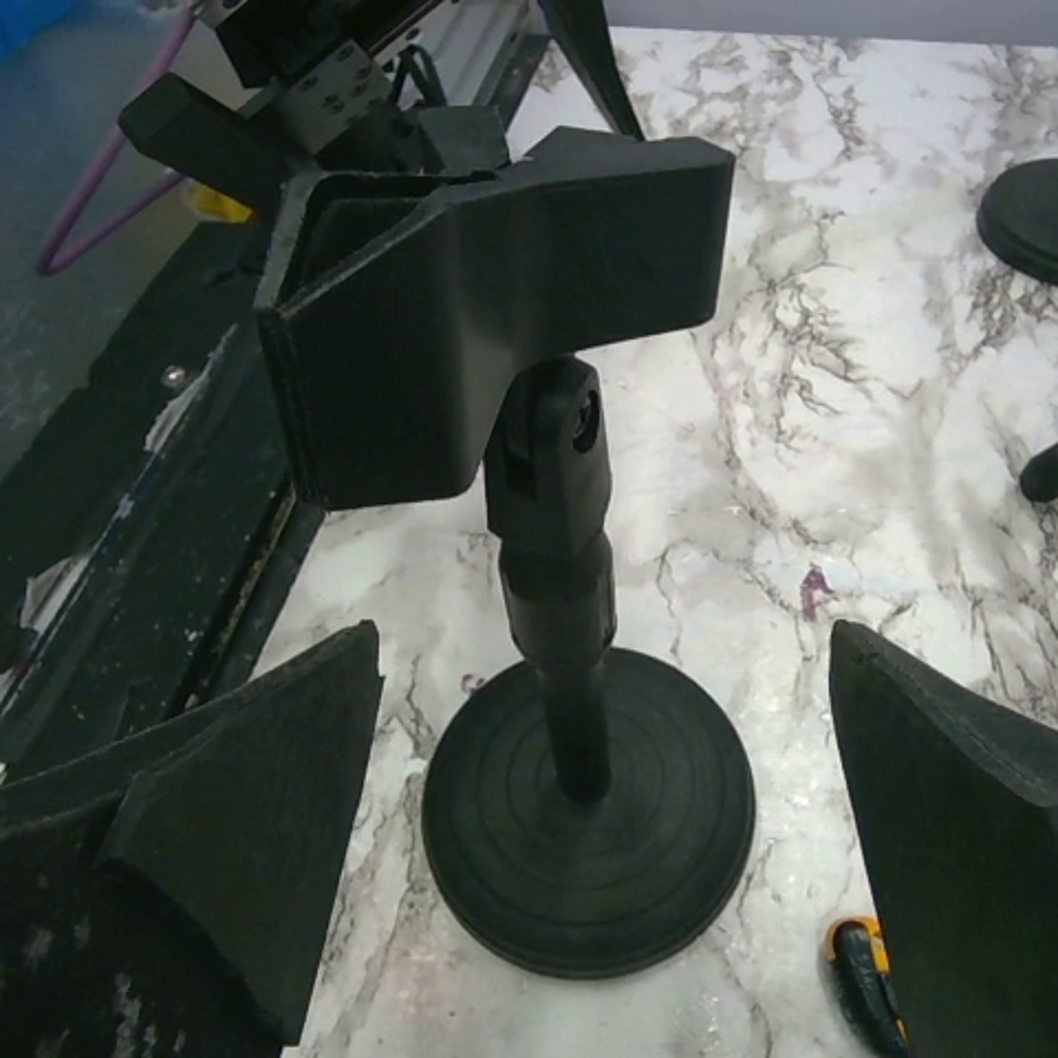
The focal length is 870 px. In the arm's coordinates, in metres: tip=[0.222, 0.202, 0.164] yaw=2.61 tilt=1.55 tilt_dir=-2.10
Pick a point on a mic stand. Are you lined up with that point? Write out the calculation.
Mic stand: at (580, 829)
Where the gripper would land if lowered vertically: (612, 895)
Error right in the picture: about -0.010 m
Error up in the picture: about 0.019 m
Picture right, in the arm's axes = (cos(yaw), sin(yaw)) = (cos(2.61), sin(2.61)) = (-0.862, 0.507)
Picture up, in the arm's axes = (-sin(yaw), cos(yaw)) = (-0.507, -0.862)
Move = error right * picture right + error up * picture up = -0.010 * (-0.862, 0.507) + 0.019 * (-0.507, -0.862) = (-0.001, -0.021) m
Target = tip + move = (0.222, 0.202) + (-0.001, -0.021) = (0.221, 0.181) m
Length of the move = sqrt((-0.001)^2 + (-0.021)^2) = 0.021 m
Lined up (within 0.02 m)? 0.021 >= 0.02, so no
